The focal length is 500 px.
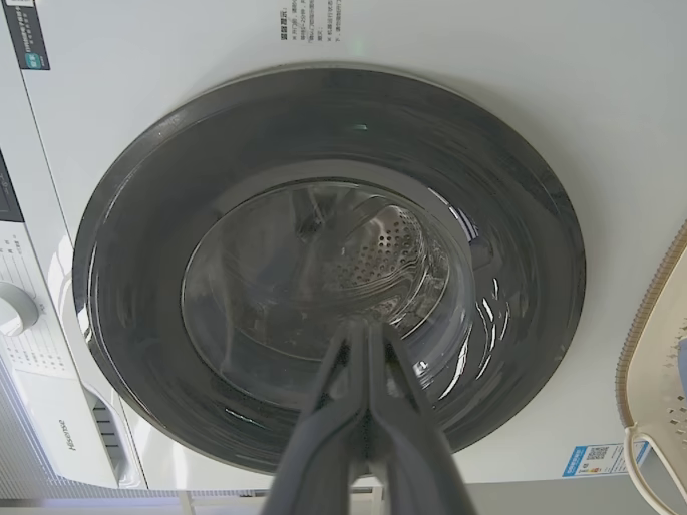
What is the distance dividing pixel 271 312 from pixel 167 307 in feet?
0.37

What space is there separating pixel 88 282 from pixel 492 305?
14.60 inches

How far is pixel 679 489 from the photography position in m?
0.45

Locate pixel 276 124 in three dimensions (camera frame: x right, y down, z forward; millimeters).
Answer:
(-49, -95, 353)

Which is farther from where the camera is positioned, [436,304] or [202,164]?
[436,304]

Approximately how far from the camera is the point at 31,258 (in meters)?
0.45

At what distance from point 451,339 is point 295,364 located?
18.1cm

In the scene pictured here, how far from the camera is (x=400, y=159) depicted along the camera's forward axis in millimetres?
388

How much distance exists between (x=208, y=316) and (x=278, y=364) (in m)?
0.10

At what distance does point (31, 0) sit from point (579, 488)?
1014 millimetres

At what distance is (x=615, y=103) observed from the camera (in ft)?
1.31

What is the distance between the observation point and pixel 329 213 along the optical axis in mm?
484

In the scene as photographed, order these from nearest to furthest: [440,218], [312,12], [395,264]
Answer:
[312,12]
[440,218]
[395,264]

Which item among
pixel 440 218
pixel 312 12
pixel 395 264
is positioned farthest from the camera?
pixel 395 264

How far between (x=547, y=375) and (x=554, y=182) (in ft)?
0.73

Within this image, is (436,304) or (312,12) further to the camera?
(436,304)

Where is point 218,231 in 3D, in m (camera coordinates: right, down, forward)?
(-0.116, -0.023, 0.454)

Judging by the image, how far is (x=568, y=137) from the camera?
0.41 metres

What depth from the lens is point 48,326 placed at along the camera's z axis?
1.598 ft

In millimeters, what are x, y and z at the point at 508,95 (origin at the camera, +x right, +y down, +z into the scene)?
(134, -131, 393)

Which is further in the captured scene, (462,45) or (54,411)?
(54,411)

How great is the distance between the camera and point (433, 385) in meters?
0.54

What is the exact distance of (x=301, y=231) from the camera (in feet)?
1.61
